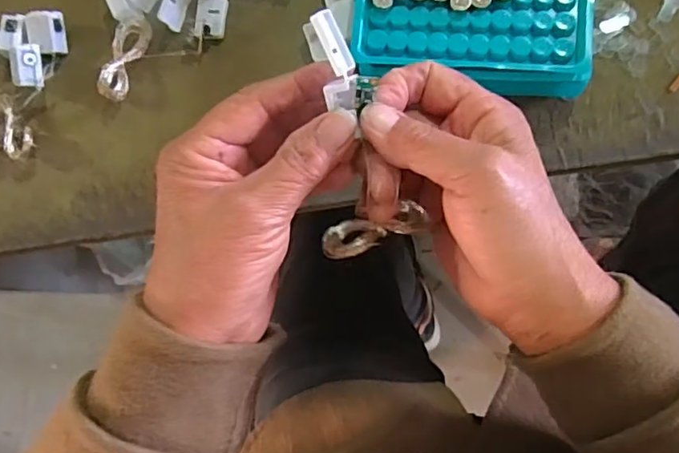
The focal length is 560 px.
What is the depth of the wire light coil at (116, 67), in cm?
35.5
